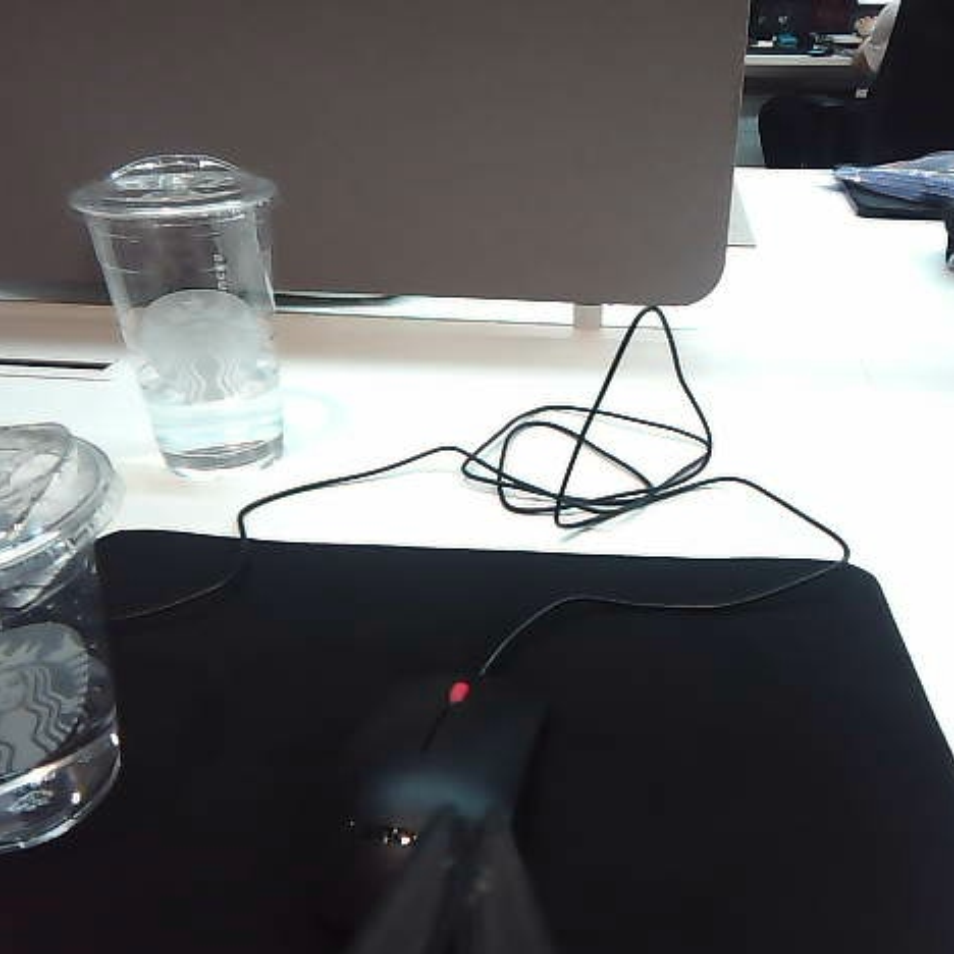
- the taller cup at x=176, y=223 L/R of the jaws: left
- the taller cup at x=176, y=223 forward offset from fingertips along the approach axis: 14.2 inches
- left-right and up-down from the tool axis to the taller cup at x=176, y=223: left: 6.9 inches, down: 1.5 inches
